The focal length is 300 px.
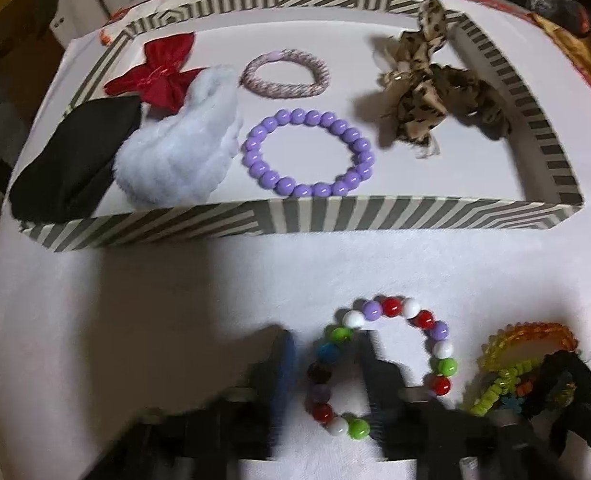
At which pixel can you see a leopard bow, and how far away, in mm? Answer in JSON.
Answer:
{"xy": [428, 86], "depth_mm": 123}

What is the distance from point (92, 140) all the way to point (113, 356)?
11.7 centimetres

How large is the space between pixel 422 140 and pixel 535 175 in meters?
0.09

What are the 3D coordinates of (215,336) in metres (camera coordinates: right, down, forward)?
(-0.038, 0.044, 0.128)

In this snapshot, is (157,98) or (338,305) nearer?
(338,305)

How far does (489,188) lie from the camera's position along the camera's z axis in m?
0.15

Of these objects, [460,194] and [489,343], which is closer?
[489,343]

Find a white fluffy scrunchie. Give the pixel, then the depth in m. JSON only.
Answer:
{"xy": [179, 148], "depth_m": 0.113}

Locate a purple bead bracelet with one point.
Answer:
(308,153)

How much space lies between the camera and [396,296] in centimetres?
13.1

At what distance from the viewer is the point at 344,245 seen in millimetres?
142

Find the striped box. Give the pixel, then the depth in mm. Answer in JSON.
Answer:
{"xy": [281, 222], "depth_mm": 129}

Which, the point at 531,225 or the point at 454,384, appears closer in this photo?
the point at 454,384

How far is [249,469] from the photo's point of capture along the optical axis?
104 mm

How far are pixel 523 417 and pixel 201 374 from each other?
154 millimetres

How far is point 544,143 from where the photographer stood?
13.6 cm

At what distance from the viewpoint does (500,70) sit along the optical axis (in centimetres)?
16.7

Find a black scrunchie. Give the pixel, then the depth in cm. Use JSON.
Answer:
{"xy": [563, 377], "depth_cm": 9.5}

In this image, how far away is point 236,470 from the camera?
0.05 m

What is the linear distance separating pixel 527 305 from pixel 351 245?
109mm

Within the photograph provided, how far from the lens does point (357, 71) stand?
19.0cm

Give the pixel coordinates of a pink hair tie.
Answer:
[285,74]

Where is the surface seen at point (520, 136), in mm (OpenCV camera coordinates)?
(158, -80, 157)
